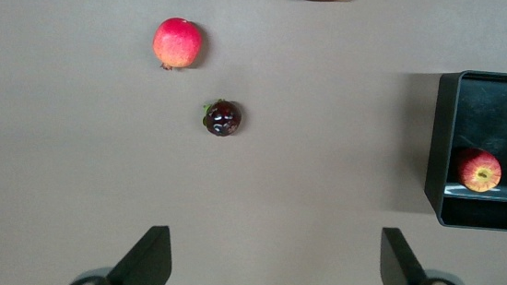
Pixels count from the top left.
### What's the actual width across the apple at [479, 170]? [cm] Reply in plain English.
The span of the apple at [479, 170] from edge to edge is 6.7 centimeters.

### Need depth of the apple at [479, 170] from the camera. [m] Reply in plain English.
The camera is separated from the apple at [479, 170] by 0.568 meters.

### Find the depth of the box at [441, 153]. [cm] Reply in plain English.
Seen from the camera, the box at [441, 153] lies at a depth of 56.6 centimeters.

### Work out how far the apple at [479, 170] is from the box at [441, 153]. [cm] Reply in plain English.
The actual distance between the apple at [479, 170] and the box at [441, 153] is close to 6.9 centimeters.

